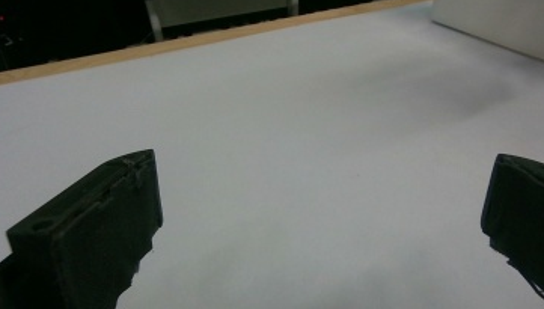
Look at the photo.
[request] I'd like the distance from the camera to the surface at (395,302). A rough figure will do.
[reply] Approximately 153 mm
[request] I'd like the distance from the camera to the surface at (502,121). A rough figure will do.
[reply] Approximately 262 mm
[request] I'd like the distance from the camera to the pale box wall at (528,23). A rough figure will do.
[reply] Approximately 340 mm
